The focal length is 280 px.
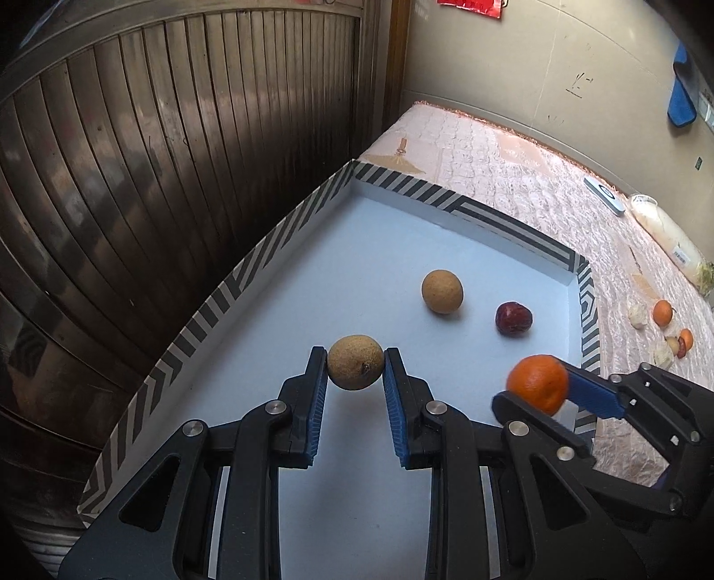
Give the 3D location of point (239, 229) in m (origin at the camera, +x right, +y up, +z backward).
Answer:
(-0.141, 0.077, -0.315)

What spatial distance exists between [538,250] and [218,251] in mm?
326

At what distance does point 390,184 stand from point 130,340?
0.27 metres

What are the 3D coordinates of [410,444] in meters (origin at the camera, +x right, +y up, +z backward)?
(0.016, -0.043, -0.069)

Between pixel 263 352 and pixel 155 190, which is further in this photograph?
pixel 155 190

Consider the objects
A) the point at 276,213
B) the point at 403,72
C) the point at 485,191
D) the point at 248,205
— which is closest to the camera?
the point at 485,191

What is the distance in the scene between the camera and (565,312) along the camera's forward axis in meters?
0.18

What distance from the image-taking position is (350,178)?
22.7cm

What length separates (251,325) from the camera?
0.530 feet

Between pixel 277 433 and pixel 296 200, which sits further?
pixel 296 200

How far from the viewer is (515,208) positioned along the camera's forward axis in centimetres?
26.0

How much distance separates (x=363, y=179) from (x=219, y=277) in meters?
0.21

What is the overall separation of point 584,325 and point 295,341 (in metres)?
0.20

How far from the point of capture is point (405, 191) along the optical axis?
0.709 ft

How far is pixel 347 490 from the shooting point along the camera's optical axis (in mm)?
110

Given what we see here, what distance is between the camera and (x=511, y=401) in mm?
100

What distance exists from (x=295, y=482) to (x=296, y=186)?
40.8 centimetres

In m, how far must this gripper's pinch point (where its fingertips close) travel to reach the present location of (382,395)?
0.03

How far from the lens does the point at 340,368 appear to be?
10.8cm

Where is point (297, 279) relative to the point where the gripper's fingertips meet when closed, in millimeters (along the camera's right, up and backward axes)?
(-38, 43, -54)

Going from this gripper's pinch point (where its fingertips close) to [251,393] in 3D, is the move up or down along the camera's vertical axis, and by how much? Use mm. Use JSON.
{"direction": "down", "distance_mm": 22}

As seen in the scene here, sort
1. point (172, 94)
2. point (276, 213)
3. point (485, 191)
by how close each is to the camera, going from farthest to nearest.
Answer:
point (276, 213) > point (485, 191) > point (172, 94)

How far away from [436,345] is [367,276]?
0.217 feet

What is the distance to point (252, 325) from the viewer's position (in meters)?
0.16

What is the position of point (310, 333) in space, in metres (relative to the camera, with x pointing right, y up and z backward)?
(-0.026, -0.025, -0.162)

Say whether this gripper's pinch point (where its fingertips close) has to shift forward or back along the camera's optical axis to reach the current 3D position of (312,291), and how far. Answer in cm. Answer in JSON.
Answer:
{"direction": "forward", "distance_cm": 4.9}

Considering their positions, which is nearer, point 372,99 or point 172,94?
point 172,94
